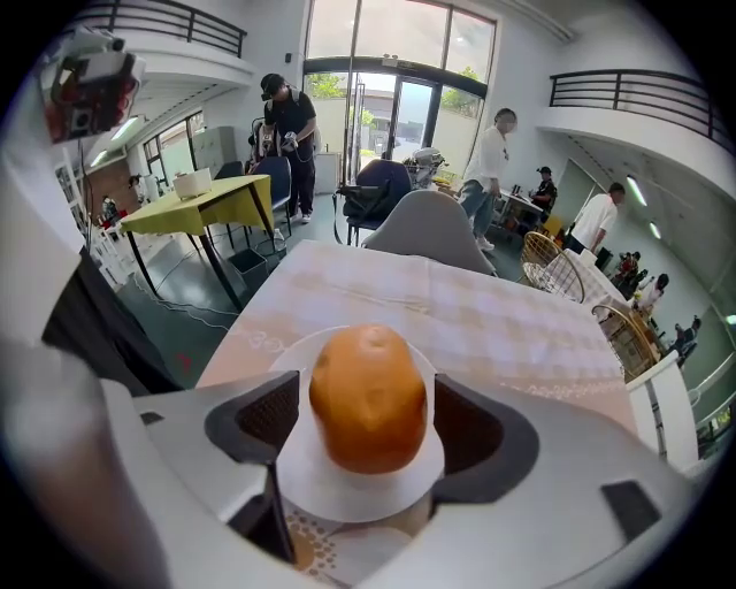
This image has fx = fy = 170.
Prompt: What's the depth to the food? Measure in m.
Response: approximately 0.06 metres

Prompt: grey chair visible?
Response: yes

Prompt: Could you estimate how much farther the point at (351,198) is from the camera than the tabletop at (484,318)? Measure in m.
Response: approximately 0.98 metres

